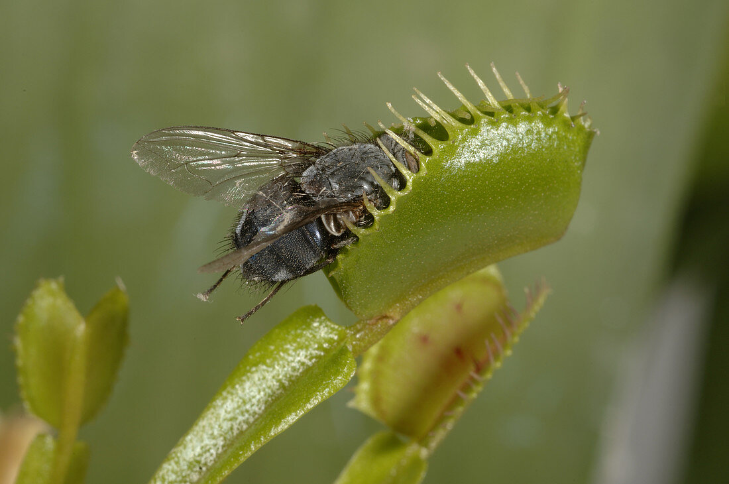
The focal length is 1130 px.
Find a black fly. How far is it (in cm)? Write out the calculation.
Pixel: (276, 193)
Edge pixels: (134, 159), (384, 207)
Apparent span = √((384 − 134)² + (207 − 159)²) = 255 px
True span ≈ 1.2 cm
Depth = focal length × true span ÷ apparent span = 1130 × 1.2 ÷ 255 = 5.3 cm
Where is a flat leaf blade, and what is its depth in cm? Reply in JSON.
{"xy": [46, 349], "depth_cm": 5.2}
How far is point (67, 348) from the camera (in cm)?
5.2
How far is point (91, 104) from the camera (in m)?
0.067
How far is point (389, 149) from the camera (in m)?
0.052
